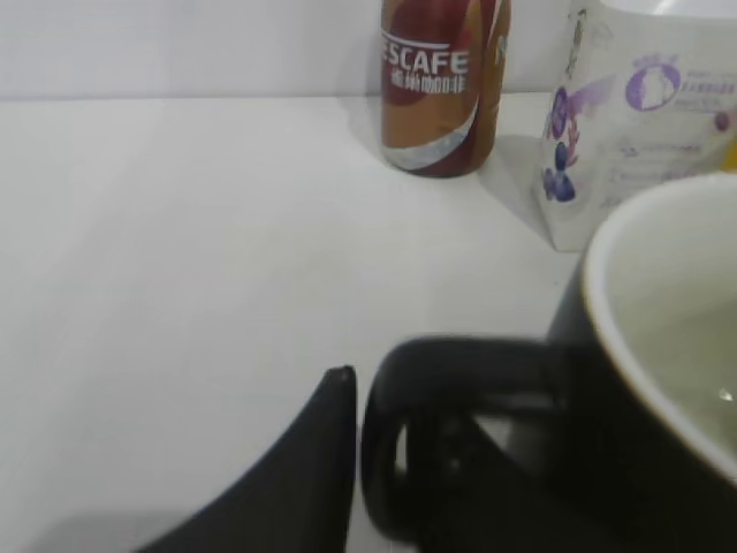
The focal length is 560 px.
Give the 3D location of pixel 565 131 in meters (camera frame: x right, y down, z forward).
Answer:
(0.073, -0.046, 0.212)

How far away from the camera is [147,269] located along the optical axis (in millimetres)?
217

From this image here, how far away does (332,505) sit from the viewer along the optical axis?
0.074 meters

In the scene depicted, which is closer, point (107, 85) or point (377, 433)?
point (377, 433)

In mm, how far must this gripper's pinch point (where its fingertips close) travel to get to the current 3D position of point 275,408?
55

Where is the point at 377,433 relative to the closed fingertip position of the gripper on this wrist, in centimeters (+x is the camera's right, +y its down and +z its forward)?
(-0.1, -0.4, -3.0)

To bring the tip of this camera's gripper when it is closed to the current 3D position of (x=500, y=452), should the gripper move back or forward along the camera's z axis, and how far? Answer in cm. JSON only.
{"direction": "back", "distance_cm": 3.6}

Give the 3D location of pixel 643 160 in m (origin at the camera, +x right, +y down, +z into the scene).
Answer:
(0.095, -0.033, 0.198)

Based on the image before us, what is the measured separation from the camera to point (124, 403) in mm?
167

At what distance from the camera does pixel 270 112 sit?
1.082 ft

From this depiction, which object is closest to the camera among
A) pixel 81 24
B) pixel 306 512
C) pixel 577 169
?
pixel 306 512

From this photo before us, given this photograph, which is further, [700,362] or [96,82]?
[96,82]

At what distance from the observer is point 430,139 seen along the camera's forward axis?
0.258 metres

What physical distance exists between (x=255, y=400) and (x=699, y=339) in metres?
0.117

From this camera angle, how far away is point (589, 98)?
195 mm

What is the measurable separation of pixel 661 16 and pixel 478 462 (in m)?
0.154

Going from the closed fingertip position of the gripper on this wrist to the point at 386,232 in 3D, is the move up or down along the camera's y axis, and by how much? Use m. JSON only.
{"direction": "up", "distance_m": 0.042}

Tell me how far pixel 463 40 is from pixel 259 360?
15.0 cm

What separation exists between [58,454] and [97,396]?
0.77 inches

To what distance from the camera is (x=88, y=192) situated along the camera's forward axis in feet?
0.855

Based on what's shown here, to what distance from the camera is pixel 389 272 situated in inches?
8.50

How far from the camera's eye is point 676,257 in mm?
109

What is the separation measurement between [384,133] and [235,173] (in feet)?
0.245

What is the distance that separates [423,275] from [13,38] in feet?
0.932

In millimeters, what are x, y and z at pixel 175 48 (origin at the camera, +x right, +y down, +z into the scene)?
(-113, -121, 333)

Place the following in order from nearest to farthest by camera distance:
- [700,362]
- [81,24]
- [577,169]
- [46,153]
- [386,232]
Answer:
[700,362] → [577,169] → [386,232] → [46,153] → [81,24]

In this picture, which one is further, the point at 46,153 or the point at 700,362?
the point at 46,153
